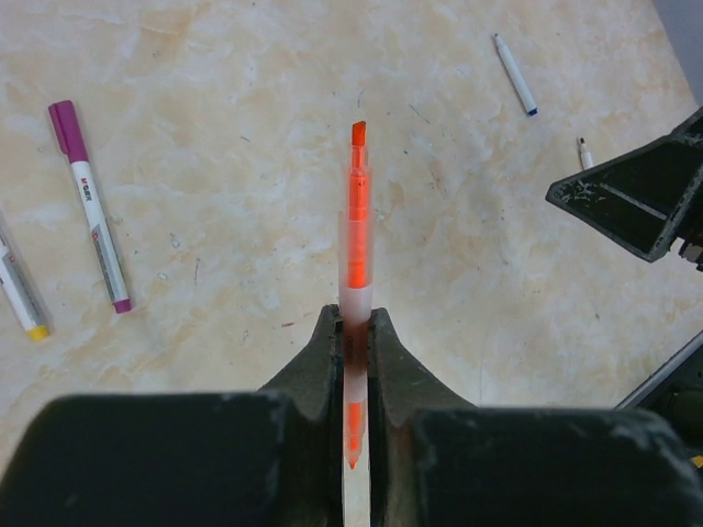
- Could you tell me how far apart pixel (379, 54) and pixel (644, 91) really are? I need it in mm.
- 327 mm
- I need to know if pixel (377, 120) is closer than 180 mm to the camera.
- no
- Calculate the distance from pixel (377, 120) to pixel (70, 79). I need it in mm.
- 220 mm
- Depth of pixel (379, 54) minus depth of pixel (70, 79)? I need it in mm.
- 85 mm
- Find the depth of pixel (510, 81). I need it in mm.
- 413 mm
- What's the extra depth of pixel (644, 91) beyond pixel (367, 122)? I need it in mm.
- 126 mm
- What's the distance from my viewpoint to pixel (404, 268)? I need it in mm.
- 351 mm
